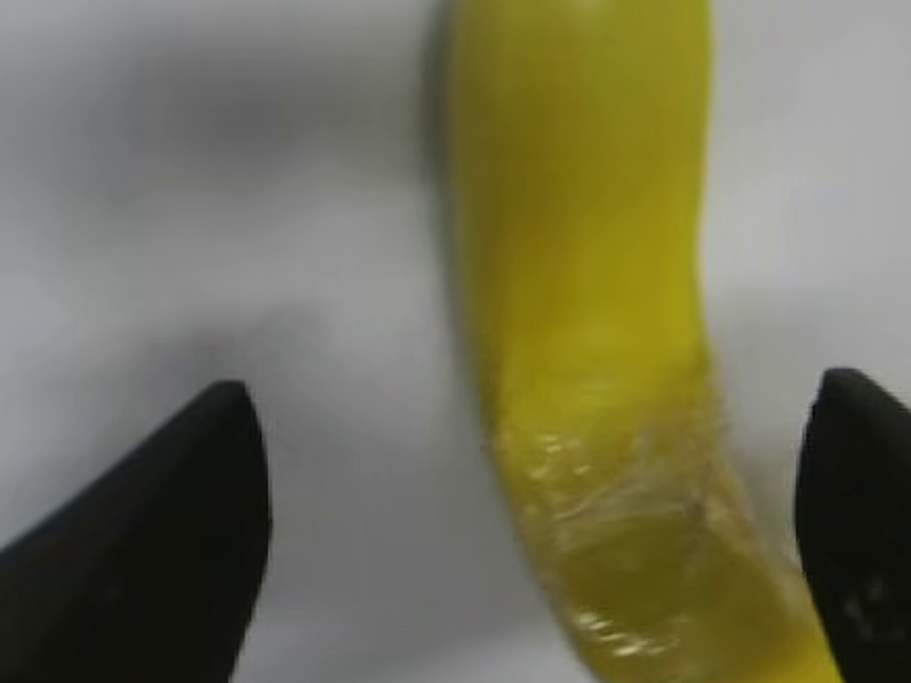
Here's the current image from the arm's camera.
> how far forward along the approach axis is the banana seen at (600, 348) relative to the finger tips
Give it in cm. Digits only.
1.7
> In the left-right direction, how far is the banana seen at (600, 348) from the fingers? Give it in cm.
0.8 right
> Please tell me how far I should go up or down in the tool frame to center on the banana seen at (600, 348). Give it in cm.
0.6 up
